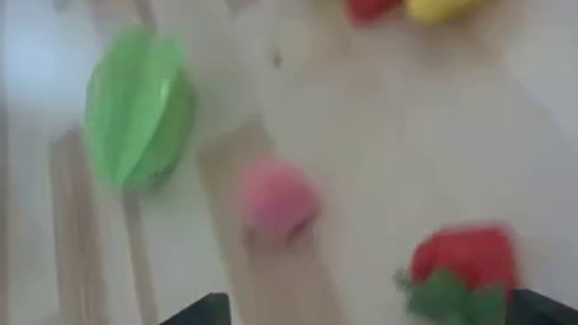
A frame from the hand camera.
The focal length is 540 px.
Centring the green toy vegetable at (139, 93) horizontally in the photo means moving it to the right.
For the strawberry at (458, 281) to get to the green toy vegetable at (139, 93), it must be dragged across the image to the left.
The way the green toy vegetable at (139, 93) must go, vertically in the frame, to land at the strawberry at (458, 281) is down.
Pushing the strawberry at (458, 281) to the green toy vegetable at (139, 93) moves it, in depth from the camera, farther
